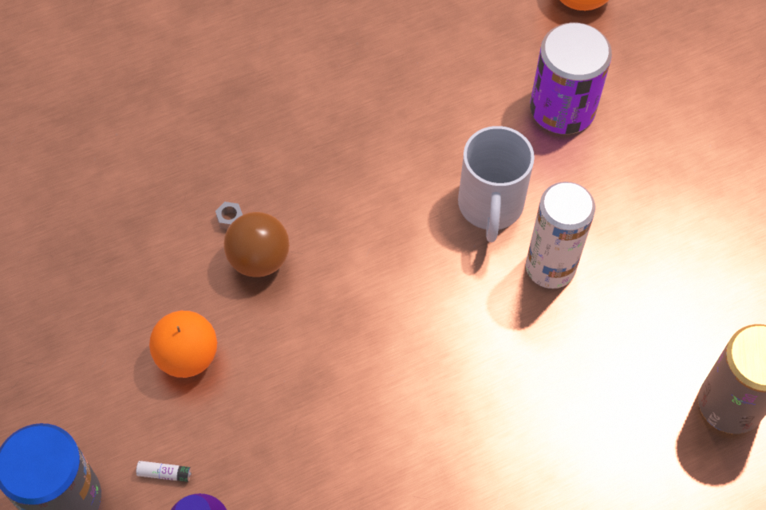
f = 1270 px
1. I need to know which of the nut at (226, 209) and the can at (47, 471) is farther from the camera.
the nut
2. Let me know the depth of the mug at (496, 165). I need it in m. No need to be exact.
1.4m
3. Compute the depth of the ball at (256, 244) in camera coordinates. I need it in m. No need to be exact.
1.3m
4. Estimate the camera's range to the spot at pixel (234, 235). I need it in m. No need to be exact.
1.3m
5. Please determine how far apart the mug at (496, 165) and the can at (47, 471) are. I need it in m. No need to be exact.
0.6m
6. How far is the spot at pixel (557, 131) from where the picture was taken (m)? No need to be exact.
1.4m
7. Report the depth value at the spot at pixel (162, 347). I need it in m. No need to be exact.
1.2m
8. Find the depth of the spot at pixel (60, 400). I need it in m. No need to be exact.
1.2m
